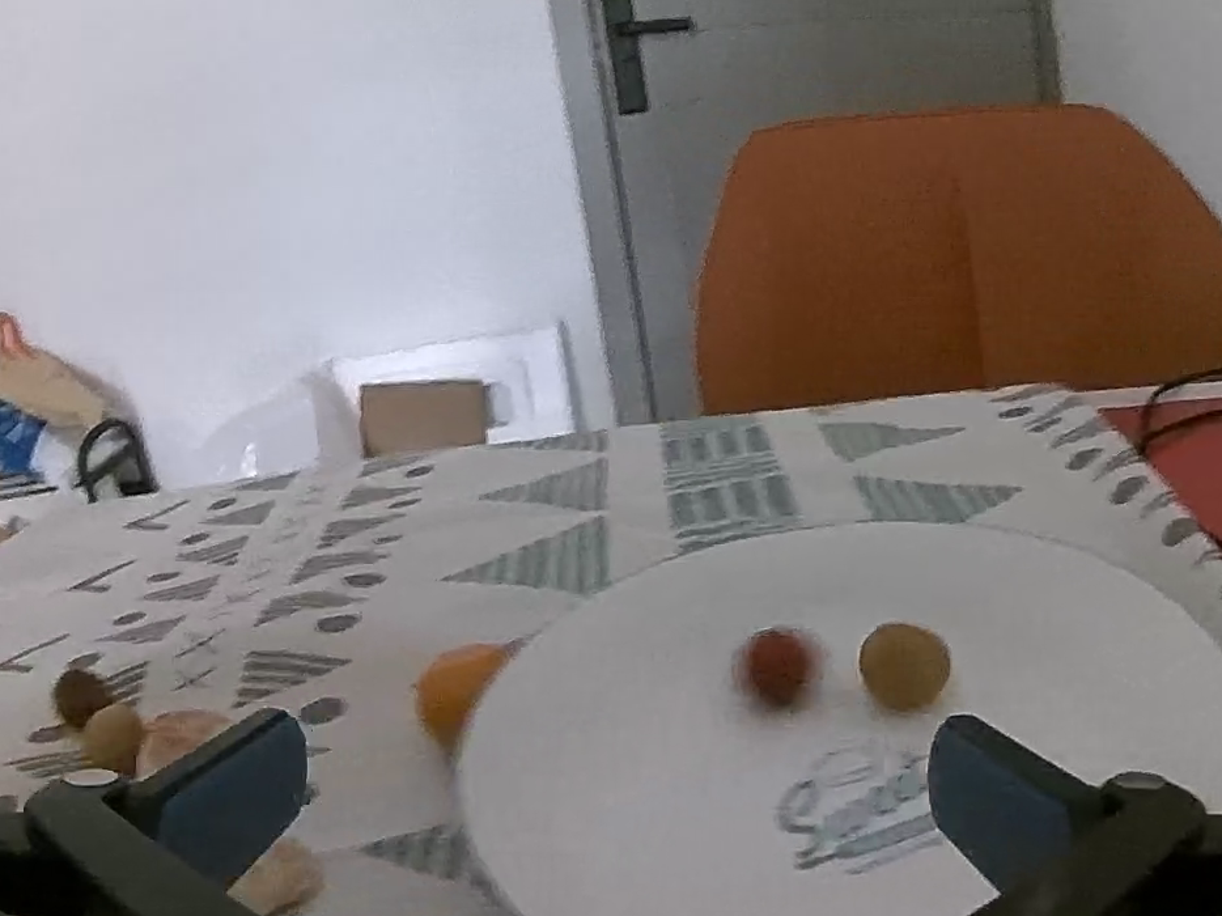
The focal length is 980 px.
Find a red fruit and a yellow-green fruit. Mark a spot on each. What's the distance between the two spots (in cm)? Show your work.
Red fruit: at (777, 666), depth ≈ 29.1 cm
Yellow-green fruit: at (902, 664), depth ≈ 28.2 cm
Offset in the image plane ≈ 3.7 cm
Depth offset = 29.1 - 28.2 = 0.9 cm
Straight-line distance = √(offset in the image plane² + depth offset²) = √(3.7² + 0.9²) = 3.8 cm
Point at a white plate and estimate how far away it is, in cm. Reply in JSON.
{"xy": [1043, 631], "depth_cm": 28.0}
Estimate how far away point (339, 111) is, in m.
1.672
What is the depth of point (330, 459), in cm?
173.2
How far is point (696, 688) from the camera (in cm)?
30.2
